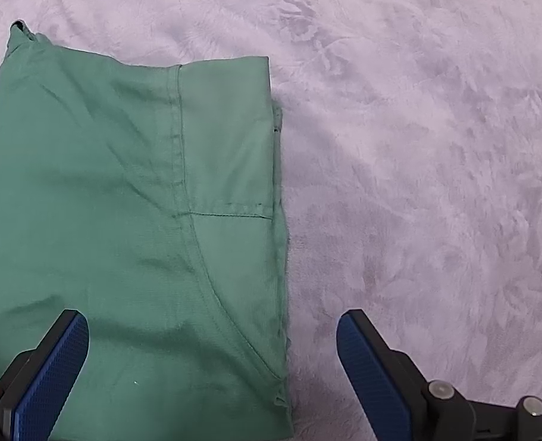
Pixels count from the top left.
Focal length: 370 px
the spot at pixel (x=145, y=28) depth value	0.315 metres
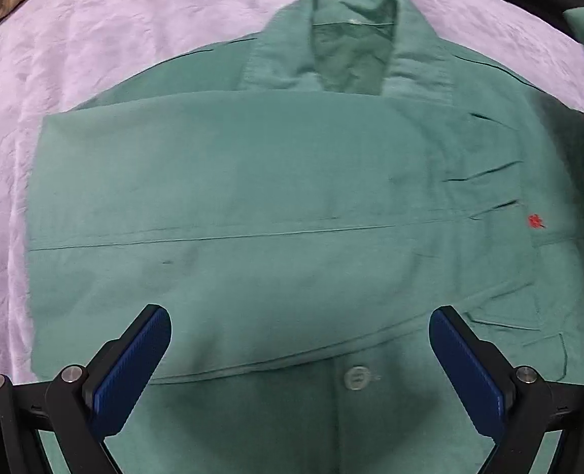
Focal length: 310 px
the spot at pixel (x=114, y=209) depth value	0.186 metres
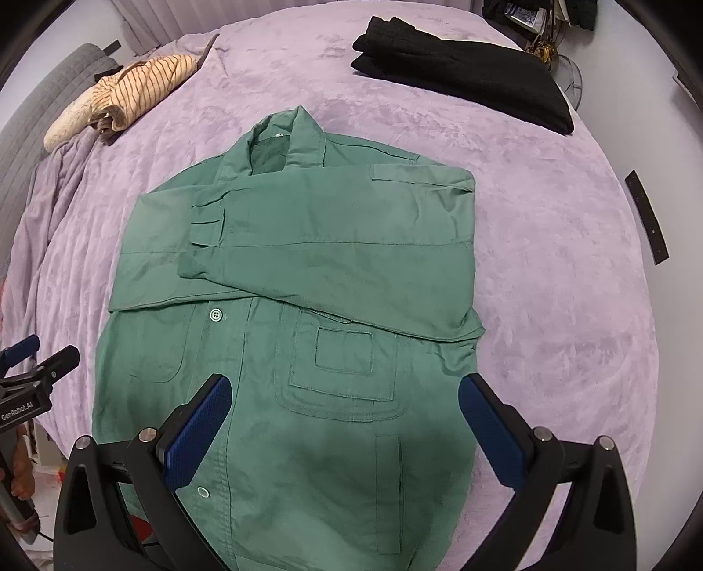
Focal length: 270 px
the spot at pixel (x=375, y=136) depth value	0.323 metres
